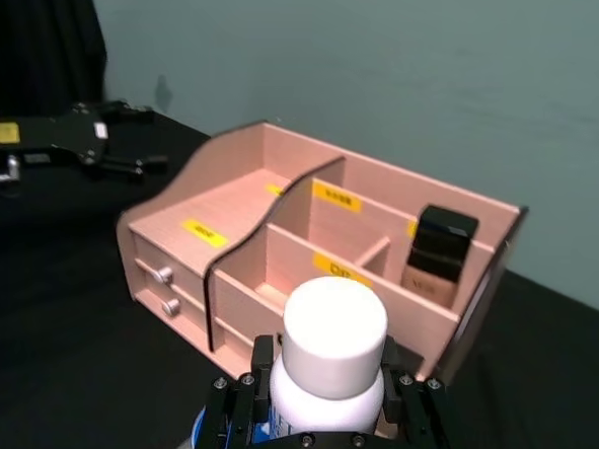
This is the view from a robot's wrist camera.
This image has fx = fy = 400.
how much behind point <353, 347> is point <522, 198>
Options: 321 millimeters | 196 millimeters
321 millimeters

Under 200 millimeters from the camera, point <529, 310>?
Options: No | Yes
No

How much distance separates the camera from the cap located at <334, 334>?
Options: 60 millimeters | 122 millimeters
122 millimeters

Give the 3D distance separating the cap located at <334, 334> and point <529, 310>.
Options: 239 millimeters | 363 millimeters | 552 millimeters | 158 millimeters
363 millimeters

